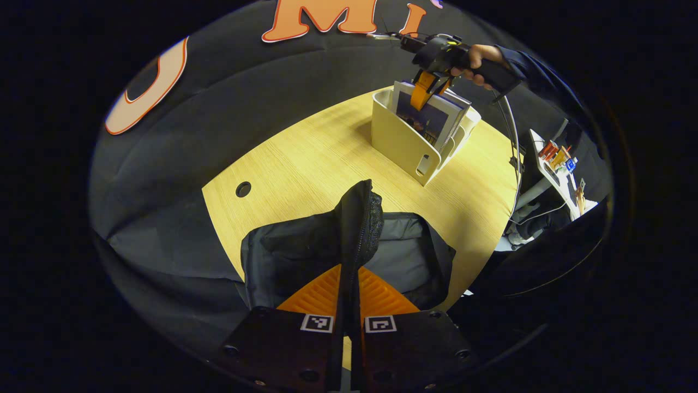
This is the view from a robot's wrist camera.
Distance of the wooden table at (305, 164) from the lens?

48.6 centimeters.

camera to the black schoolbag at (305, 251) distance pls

Close to 32.1 centimeters.

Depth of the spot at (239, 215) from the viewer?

Looks like 42.2 centimeters.

